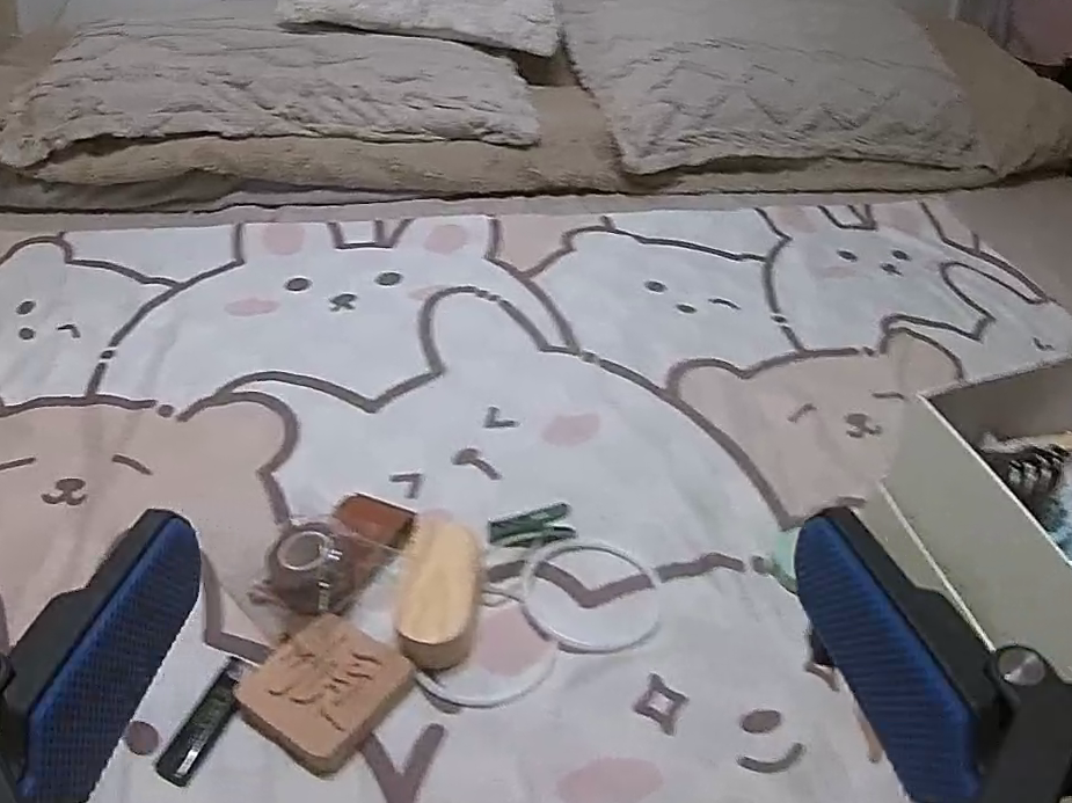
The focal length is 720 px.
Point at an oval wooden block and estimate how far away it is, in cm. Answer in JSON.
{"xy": [442, 596], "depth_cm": 35.1}
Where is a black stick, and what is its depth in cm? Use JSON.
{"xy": [201, 717], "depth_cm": 29.1}
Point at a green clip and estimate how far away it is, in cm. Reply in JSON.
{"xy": [529, 523], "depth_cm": 40.7}
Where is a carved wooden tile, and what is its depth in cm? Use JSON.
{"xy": [326, 688], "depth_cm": 30.8}
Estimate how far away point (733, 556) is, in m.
0.403
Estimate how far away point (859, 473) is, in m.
0.468
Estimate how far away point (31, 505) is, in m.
0.393
